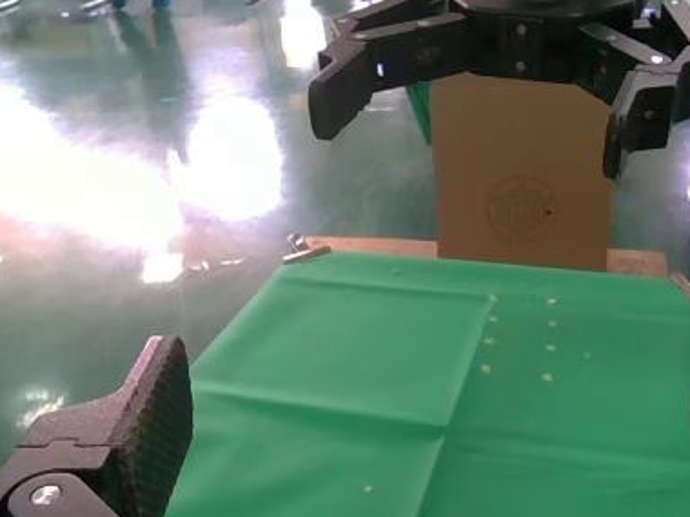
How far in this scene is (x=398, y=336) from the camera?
0.950m

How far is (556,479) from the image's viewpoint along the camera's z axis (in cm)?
74.1

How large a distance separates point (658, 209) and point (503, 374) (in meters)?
1.877

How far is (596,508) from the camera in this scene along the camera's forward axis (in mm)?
709

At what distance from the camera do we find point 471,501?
72.0cm

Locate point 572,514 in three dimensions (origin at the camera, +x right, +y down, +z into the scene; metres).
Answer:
(0.211, 0.237, 0.705)

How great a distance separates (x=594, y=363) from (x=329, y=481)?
0.351m

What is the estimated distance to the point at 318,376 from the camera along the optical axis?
884 mm

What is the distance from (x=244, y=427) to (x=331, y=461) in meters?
0.104

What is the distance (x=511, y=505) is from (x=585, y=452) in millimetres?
110

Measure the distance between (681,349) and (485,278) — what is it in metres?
0.270

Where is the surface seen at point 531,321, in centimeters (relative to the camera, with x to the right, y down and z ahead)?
(23.3, 8.0, 97.1)

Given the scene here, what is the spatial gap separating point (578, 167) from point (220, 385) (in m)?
1.068

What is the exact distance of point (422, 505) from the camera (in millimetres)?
719

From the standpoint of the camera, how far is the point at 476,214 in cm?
176.7

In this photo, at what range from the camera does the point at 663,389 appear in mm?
854

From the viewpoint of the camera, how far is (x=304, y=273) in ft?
3.530

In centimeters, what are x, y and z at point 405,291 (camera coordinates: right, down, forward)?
(8.1, 4.4, 103.4)
